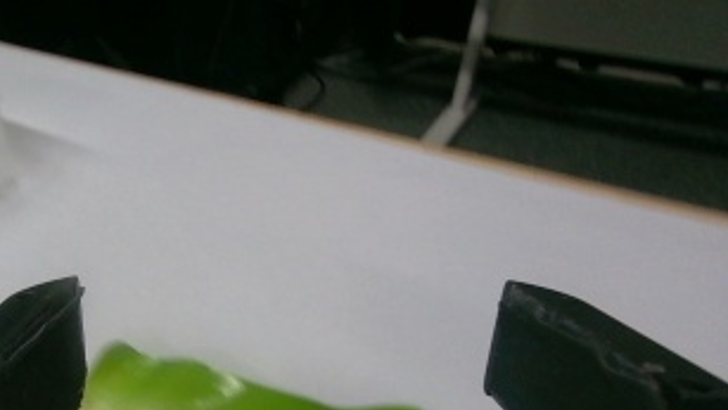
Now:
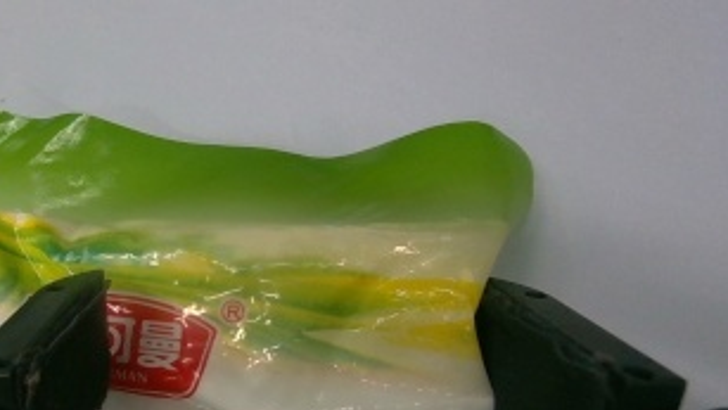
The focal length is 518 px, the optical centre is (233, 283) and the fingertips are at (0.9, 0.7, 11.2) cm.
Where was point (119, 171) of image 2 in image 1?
[216, 402]
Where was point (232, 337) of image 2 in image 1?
out of view
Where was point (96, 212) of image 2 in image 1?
out of view
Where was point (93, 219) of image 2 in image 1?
out of view
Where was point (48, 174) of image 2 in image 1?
[175, 397]
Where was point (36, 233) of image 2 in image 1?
out of view
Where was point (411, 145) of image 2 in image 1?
out of view
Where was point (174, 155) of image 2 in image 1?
[251, 392]
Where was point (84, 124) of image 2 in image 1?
[195, 366]
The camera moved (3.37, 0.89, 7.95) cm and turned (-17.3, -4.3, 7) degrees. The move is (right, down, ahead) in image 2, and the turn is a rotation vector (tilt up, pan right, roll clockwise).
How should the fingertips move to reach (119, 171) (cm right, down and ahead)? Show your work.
Same point in image 1: (216, 402)
Lens distortion: small
Corrected for the turn = (216, 402) rotated by (17.3, 4.3, -7) degrees = (260, 243)
Shift in x = 260 - 119 = 141 px
Pixels from centre = 260 - 233 = 27 px
Depth = (focal length × move right - pixels from centre × move ahead) / shift = (518 × 3.37 - 27 × 7.95) / 141 = (1745.66 - 214.65) / 141 = 1531.01 / 141 = 10.9 cm
Right of the camera = (x - centre x) × depth / focal length = (119 - 233) × 10.9 / 518 = -2.4 cm
Down from the camera = (y - centre y) × depth / focal length = (171 - 283) × 10.9 / 518 = -2.4 cm
Offset = (right, down, depth) - fingertips = (-2.4, -2.4, 10.9) - (0.9, 0.7, 11.2) = (-3.3, -3.1, -0.3) cm
Would the fingertips close on that exact spot? no
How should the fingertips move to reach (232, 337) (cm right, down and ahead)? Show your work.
Same point in image 1: out of view, so can't triangulate
Estimated depth ≈ 8.6 cm
Right of the camera = (x - centre x) × depth / focal length = (232 - 233) × 8.6 / 518 = 0.0 cm
Down from the camera = (y - centre y) × depth / focal length = (337 - 283) × 8.6 / 518 = 0.9 cm
Offset = (right, down, depth) - fingertips = (0.0, 0.9, 8.6) - (0.9, 0.7, 11.2) = (-0.9, 0.2, -2.6) cm
Would the fingertips close on that exact spot? maybe
